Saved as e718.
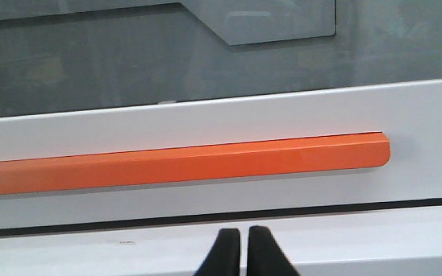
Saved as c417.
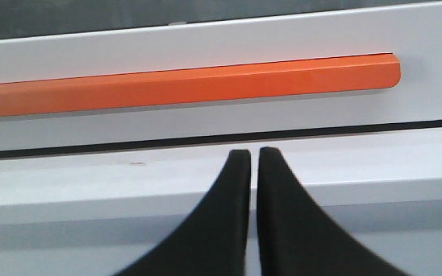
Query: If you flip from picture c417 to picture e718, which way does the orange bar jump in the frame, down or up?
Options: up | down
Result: down
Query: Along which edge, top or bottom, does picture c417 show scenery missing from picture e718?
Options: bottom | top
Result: bottom
